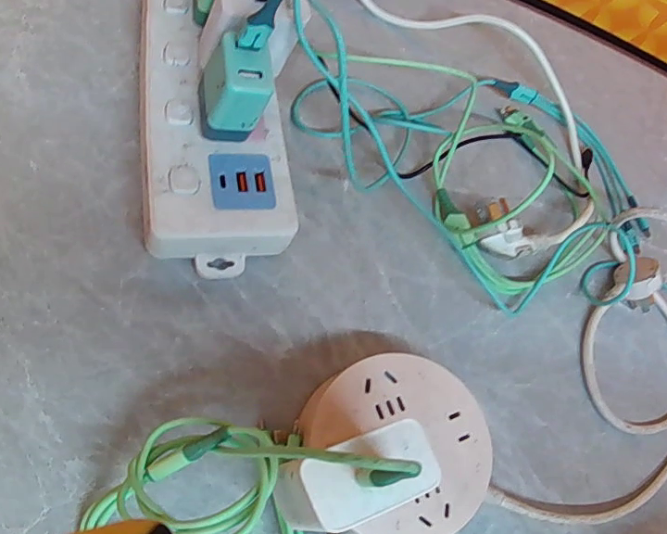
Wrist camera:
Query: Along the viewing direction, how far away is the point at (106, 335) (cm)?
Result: 29.3 centimetres
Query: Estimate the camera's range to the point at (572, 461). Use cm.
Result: 36.2 centimetres
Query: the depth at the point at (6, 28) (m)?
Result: 0.331 metres
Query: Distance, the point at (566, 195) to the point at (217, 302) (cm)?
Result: 28.4 centimetres
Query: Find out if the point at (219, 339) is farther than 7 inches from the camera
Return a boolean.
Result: True
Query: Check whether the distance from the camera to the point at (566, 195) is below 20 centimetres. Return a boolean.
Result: False
